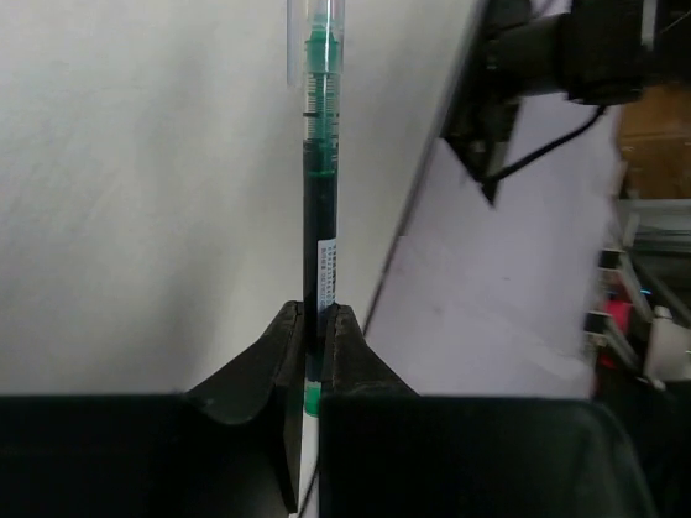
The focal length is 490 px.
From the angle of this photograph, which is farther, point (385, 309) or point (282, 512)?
point (385, 309)

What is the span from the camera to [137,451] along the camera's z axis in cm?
3.3

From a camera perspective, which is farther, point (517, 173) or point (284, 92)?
point (517, 173)

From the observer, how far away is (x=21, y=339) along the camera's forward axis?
184 millimetres

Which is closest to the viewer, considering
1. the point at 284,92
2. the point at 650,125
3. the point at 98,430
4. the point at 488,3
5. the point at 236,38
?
the point at 98,430

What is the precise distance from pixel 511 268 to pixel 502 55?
0.22 m

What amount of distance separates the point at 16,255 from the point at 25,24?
0.09 meters

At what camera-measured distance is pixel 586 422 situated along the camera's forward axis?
0.109ft

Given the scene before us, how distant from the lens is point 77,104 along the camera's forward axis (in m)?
0.19

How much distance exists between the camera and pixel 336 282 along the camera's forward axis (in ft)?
1.04

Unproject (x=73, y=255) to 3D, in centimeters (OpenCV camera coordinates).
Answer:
(-11.2, -0.2, 19.6)

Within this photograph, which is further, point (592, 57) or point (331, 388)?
point (592, 57)

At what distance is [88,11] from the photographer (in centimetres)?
19.3

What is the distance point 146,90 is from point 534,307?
0.50m

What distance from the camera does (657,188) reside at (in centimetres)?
84.0

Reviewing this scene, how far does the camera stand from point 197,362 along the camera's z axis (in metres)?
0.24

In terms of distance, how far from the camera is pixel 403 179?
14.23 inches

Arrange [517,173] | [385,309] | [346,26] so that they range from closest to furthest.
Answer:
[346,26] < [385,309] < [517,173]

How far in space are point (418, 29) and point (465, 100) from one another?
0.08 meters

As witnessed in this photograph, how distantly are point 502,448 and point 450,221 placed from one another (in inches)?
15.45

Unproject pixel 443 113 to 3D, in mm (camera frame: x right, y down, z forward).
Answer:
(79, -118, 393)

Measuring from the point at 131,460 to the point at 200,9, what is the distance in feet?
0.80

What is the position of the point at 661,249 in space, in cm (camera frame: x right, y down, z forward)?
(168.9, -5.3, 259.8)
